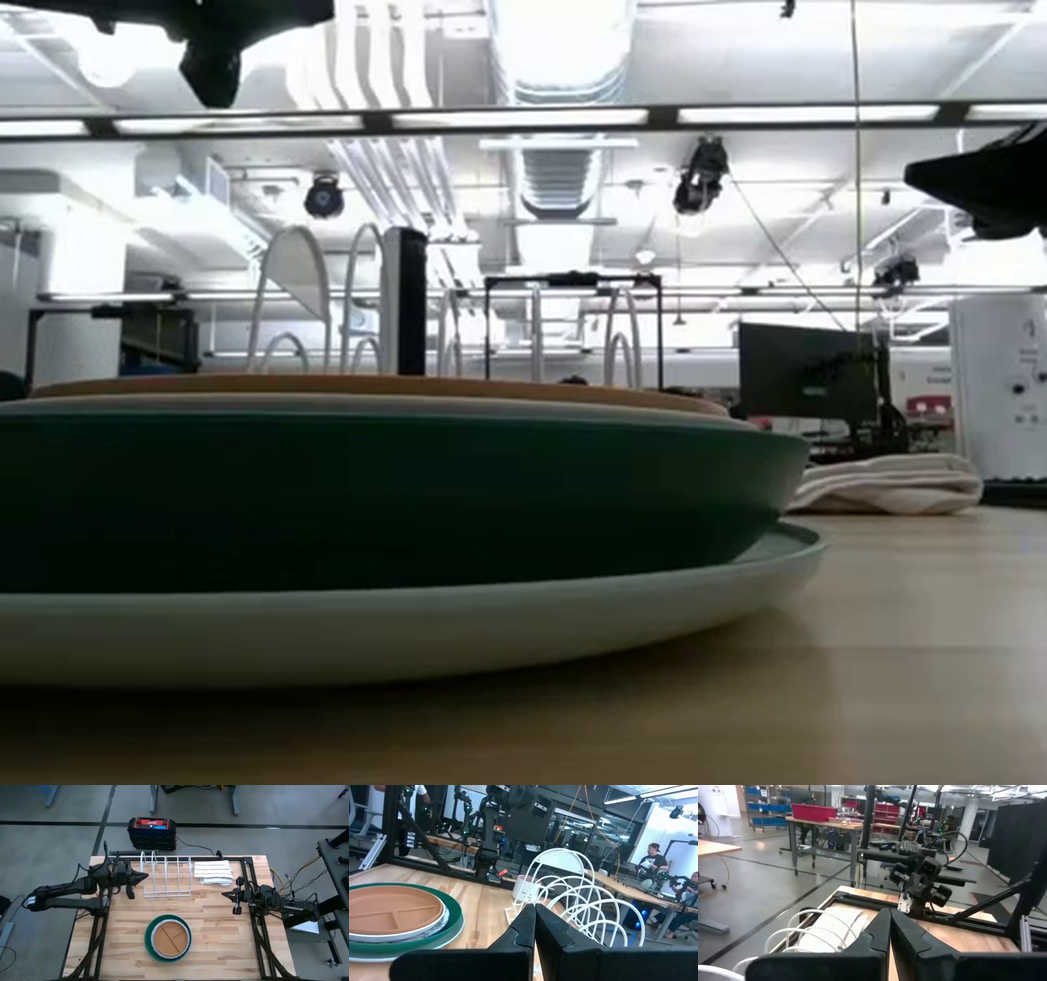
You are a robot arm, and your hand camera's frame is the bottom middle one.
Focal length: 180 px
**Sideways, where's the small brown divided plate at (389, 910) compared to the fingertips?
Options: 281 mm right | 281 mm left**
281 mm left

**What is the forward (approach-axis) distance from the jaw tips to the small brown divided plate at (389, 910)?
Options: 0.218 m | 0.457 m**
0.218 m

